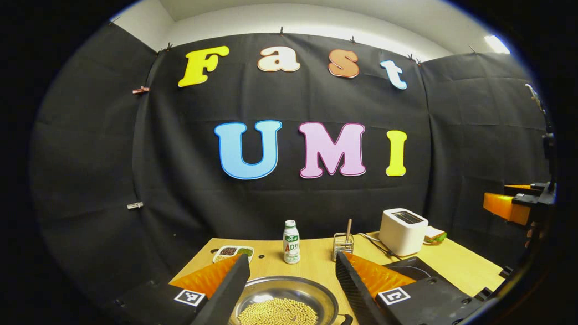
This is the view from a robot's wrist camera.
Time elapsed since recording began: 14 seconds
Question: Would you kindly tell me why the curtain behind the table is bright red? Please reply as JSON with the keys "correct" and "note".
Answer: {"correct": false, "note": "The curtain behind the table is black, not bright red."}

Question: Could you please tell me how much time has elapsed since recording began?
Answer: 14 seconds

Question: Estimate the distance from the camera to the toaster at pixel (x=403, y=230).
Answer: 52.0 centimeters

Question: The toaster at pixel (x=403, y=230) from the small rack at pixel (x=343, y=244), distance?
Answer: 24.0 centimeters

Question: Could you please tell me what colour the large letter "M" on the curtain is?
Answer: The letter "M" is a pinkish purple.

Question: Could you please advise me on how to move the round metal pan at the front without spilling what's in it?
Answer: Keep the pan level and move it slowly and smoothly so the small yellow pieces stay inside.

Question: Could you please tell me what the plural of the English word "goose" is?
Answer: Geese

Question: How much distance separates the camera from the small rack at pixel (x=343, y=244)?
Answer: 56.6 centimeters

